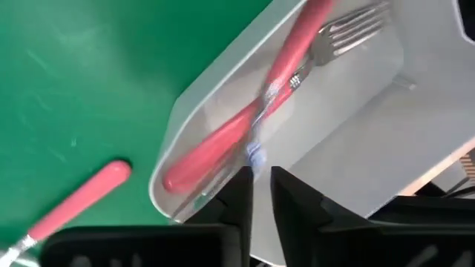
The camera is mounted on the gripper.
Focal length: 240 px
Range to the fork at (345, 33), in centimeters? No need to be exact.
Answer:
17
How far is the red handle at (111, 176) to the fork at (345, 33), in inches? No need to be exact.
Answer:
8
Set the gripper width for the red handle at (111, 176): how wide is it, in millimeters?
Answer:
15
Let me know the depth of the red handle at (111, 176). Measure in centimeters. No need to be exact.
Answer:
18
